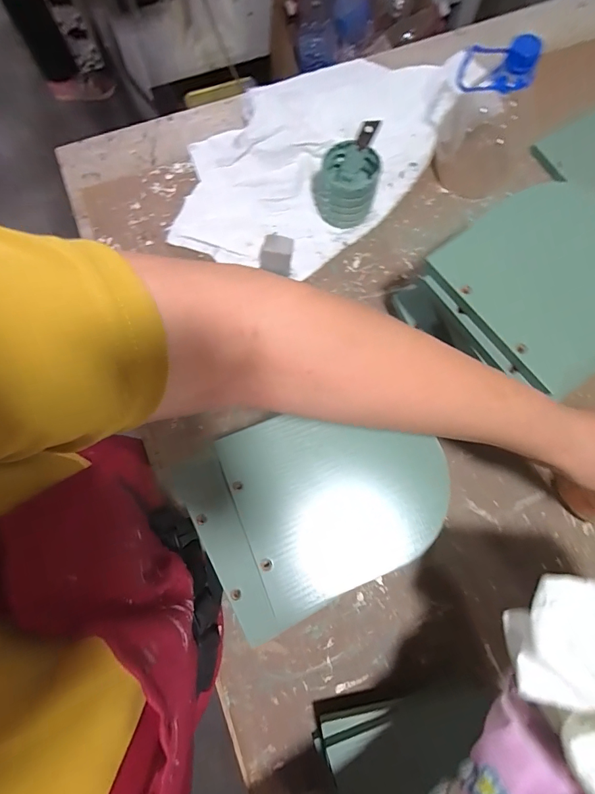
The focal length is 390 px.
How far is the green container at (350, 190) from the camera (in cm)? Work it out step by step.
Opposite edges: (345, 140), (345, 229)
Real span: about 10.1 cm
Span in the image = 229 - 140 = 89 px
Depth = focal length * real span / span in the image = 390 * 10.1 / 89 = 44.3 cm
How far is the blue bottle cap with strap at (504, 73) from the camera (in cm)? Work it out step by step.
Opposite edges: (456, 76), (540, 57)
Real span: about 8.5 cm
Span in the image = sqrt((540 - 456)^2 + (76 - 57)^2) = 86 px
Depth = focal length * real span / span in the image = 390 * 8.5 / 86 = 38.5 cm
